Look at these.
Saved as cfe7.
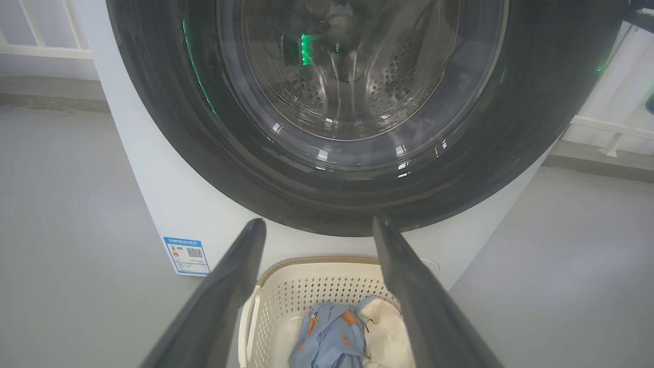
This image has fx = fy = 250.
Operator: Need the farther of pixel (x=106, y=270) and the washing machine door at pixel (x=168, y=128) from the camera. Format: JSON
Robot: {"estimate": "pixel (x=106, y=270)"}
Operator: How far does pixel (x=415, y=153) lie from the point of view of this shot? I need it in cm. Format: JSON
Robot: {"estimate_cm": 33.0}
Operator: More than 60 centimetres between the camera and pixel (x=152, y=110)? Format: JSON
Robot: {"estimate": false}
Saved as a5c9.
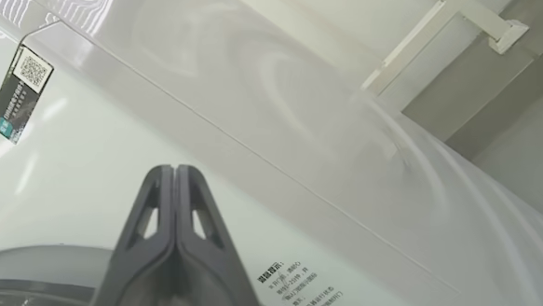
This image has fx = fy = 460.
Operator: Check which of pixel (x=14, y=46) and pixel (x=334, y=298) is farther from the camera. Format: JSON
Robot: {"estimate": "pixel (x=334, y=298)"}
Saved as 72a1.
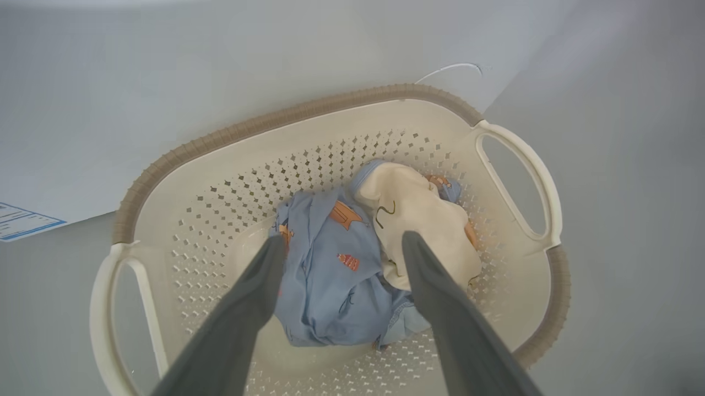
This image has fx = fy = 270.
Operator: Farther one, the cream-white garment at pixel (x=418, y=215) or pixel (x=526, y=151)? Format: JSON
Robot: {"estimate": "cream-white garment at pixel (x=418, y=215)"}
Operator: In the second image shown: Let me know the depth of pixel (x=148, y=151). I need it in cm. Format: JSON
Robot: {"estimate_cm": 25.5}
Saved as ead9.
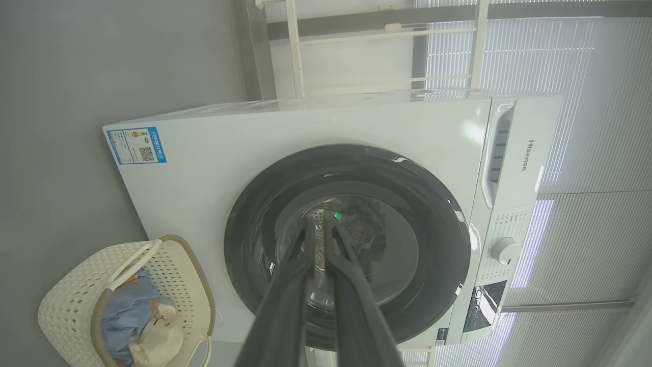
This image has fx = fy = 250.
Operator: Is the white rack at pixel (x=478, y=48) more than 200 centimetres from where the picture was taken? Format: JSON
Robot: {"estimate": false}
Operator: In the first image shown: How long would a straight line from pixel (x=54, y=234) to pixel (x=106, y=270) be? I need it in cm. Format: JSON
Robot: {"estimate_cm": 19.7}
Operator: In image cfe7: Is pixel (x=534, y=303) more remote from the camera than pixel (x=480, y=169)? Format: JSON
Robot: {"estimate": true}
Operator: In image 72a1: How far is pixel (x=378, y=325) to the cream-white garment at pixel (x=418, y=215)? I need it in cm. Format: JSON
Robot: {"estimate_cm": 10.8}
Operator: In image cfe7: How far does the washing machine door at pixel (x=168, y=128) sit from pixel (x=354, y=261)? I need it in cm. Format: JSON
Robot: {"estimate_cm": 34.5}
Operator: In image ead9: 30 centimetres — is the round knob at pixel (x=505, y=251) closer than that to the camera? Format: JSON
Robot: {"estimate": false}
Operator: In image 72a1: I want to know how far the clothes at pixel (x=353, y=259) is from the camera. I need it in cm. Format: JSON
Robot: {"estimate_cm": 23.1}
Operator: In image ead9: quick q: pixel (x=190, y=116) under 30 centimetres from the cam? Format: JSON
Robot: {"estimate": false}
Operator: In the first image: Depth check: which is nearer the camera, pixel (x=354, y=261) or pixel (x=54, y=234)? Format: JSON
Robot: {"estimate": "pixel (x=354, y=261)"}
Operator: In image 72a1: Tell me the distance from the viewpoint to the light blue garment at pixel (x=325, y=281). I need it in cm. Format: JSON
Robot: {"estimate_cm": 21.5}
